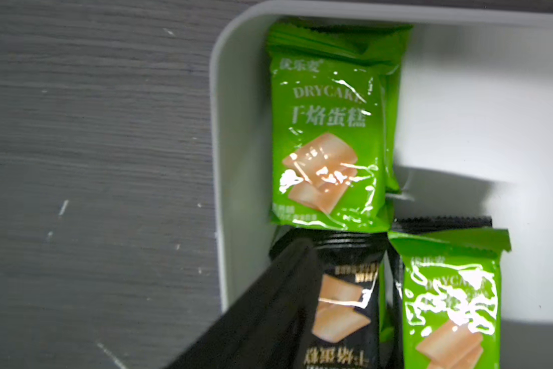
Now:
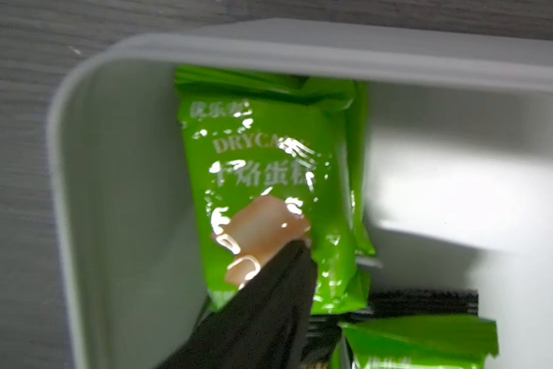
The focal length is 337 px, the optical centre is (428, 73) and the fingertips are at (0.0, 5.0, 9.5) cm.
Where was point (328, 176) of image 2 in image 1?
[373, 121]
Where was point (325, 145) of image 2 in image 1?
[374, 97]
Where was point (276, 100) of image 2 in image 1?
[343, 62]
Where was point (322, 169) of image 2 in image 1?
[370, 115]
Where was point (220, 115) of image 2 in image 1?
[302, 69]
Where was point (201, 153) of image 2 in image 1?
[284, 97]
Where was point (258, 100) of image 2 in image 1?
[330, 60]
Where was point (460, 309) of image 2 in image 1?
[478, 225]
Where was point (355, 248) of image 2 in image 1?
[385, 186]
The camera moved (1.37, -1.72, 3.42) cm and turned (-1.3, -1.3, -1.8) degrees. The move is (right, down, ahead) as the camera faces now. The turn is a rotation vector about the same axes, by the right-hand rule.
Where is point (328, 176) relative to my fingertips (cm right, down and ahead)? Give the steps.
Same point in image 1: (373, 121)
Lens distortion: small
With the camera's turn undone = (373, 121) rotated by (1.3, 1.3, 1.8) degrees = (380, 111)
Parallax in y = 111 - 176 = -65 px
Pixels from centre = 111 - 73 = 38 px
Depth = (focal length × move down - pixels from centre × move ahead) / parallax = (337 × (-1.72) - 38 × 3.42) / (-65) = (-579.64 - 129.96) / (-65) = -709.6 / (-65) = 10.9 cm
Right of the camera ≈ -3.3 cm
Down from the camera ≈ 3.1 cm
Offset = (right, down, depth) - fingertips = (-3.3, 3.1, 10.9) - (0.0, 5.0, 9.5) = (-3.3, -1.9, 1.4) cm
Between the fingers? no
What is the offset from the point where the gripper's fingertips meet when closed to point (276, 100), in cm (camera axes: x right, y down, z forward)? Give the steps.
Same point in image 1: (343, 62)
Lens distortion: small
With the camera's turn undone = (343, 62) rotated by (1.3, 1.3, 1.8) degrees = (352, 52)
Parallax in x = 352 - 276 = 76 px
Pixels from centre = 352 - 428 = -76 px
Depth = (focal length × move right - pixels from centre × move ahead) / parallax = (337 × 1.37 - (-76) × 3.42) / 76 = (461.69 - (-259.92)) / 76 = 721.61 / 76 = 9.5 cm
Right of the camera = (x - centre x) × depth / focal length = (276 - 428) × 9.5 / 337 = -4.3 cm
Down from the camera = (y - centre y) × depth / focal length = (100 - 73) × 9.5 / 337 = 0.8 cm
Offset = (right, down, depth) - fingertips = (-4.3, 0.8, 9.5) - (0.0, 5.0, 9.5) = (-4.3, -4.2, 0.0) cm
Between the fingers? no
